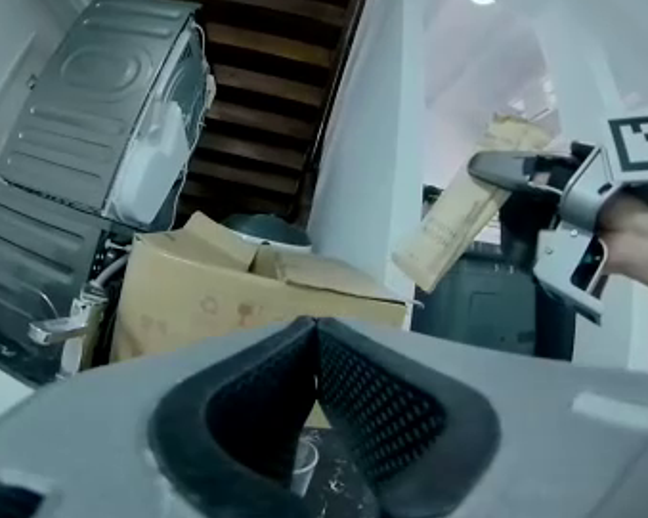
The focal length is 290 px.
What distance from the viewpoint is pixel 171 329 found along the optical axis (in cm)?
48.8

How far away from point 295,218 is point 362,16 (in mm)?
1700

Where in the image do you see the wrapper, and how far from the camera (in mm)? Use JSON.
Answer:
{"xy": [465, 228], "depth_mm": 262}

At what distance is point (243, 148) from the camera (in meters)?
2.058

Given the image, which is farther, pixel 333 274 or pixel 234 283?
pixel 333 274

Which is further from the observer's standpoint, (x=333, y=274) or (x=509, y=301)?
(x=509, y=301)

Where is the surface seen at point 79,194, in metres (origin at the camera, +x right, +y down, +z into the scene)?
(-0.711, -0.145, 0.673)

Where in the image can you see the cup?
(302,457)

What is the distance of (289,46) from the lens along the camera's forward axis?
57.13 inches

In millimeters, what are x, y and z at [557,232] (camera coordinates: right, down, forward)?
(181, -10, 194)

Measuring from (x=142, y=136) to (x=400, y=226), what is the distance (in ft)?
2.789

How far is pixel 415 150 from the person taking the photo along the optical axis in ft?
2.755

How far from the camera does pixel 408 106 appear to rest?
845 mm

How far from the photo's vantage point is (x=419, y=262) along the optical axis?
0.274m

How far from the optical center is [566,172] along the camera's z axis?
0.191 m

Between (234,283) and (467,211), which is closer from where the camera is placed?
(467,211)

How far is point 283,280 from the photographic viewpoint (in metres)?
0.504

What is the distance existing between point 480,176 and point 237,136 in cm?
214.9

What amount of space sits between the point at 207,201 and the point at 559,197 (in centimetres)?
266.1
